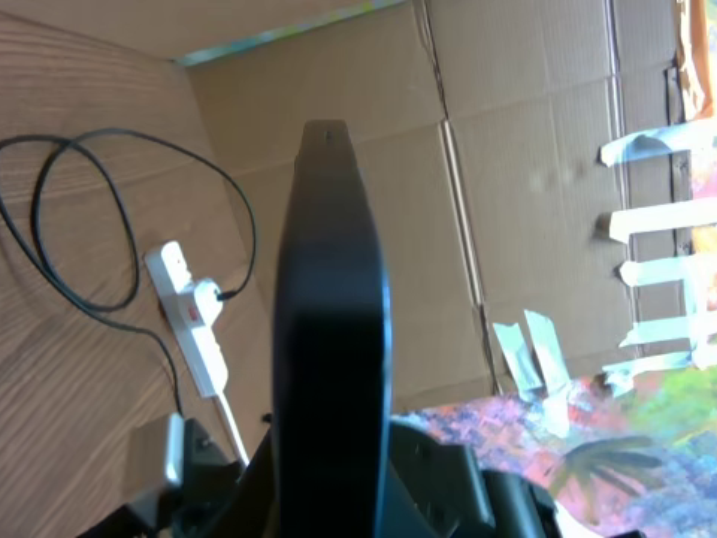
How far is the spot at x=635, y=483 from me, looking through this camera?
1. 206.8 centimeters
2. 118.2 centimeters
2.
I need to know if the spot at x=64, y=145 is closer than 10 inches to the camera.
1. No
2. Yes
1.
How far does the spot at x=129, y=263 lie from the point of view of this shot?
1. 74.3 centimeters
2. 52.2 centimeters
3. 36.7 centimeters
2.
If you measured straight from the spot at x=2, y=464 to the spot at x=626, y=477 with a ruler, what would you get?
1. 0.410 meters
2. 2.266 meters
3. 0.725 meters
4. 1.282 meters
4.
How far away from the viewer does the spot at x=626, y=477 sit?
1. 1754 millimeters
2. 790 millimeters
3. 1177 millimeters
3.
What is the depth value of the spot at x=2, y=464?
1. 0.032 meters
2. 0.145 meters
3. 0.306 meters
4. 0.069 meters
3.
